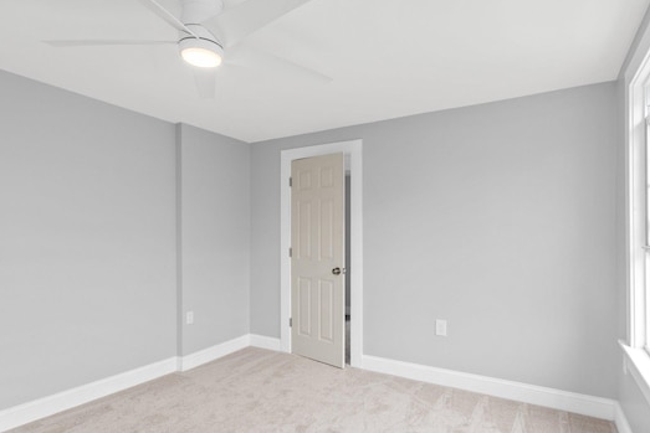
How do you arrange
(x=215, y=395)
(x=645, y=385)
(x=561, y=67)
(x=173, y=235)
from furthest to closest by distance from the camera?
1. (x=173, y=235)
2. (x=215, y=395)
3. (x=561, y=67)
4. (x=645, y=385)

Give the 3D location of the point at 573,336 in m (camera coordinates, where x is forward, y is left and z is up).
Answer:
(2.70, -1.79, -0.87)

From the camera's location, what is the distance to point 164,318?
356cm

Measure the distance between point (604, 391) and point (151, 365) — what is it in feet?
11.7

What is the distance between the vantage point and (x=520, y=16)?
70.9 inches

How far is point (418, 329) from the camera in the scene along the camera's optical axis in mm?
3331

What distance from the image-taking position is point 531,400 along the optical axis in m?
2.82

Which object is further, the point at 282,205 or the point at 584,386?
the point at 282,205

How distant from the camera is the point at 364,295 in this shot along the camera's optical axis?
3.62 meters

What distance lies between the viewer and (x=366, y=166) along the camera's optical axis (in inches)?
143

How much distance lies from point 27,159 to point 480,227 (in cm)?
337

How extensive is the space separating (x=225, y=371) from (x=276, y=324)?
0.80m

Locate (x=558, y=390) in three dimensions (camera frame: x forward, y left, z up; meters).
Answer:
(2.75, -1.70, -1.27)

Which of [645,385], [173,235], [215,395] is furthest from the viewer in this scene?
[173,235]

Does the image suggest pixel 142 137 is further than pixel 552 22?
Yes

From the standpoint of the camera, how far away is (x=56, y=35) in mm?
2012

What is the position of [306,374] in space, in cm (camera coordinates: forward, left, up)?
(349, 17, -144)

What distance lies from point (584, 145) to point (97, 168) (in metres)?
3.69

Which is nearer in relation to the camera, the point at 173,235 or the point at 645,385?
the point at 645,385

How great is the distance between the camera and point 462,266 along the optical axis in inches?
123

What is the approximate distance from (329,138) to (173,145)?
4.99 ft

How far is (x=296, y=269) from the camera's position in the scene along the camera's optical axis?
4.08 metres

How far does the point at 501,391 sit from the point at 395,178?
1934 mm
